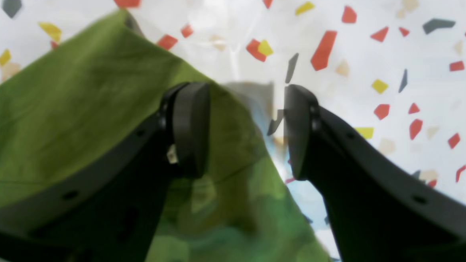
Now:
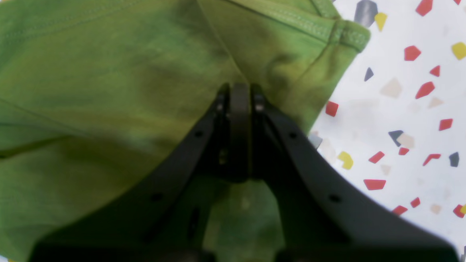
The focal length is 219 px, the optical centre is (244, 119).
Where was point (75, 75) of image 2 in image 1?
out of view
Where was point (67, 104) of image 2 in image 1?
out of view
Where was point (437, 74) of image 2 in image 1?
out of view
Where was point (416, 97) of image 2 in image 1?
out of view
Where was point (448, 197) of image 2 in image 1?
out of view
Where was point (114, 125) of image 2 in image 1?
out of view
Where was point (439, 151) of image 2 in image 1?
out of view
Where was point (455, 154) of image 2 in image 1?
out of view
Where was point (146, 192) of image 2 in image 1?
on the gripper
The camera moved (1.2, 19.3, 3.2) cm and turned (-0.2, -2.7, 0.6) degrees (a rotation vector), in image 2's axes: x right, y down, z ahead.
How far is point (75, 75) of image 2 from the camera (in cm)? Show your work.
Same point in image 1: out of view, so can't triangulate
Depth ≈ 11.3 cm
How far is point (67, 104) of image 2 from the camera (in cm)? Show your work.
Same point in image 1: out of view, so can't triangulate
Depth ≈ 11.6 cm
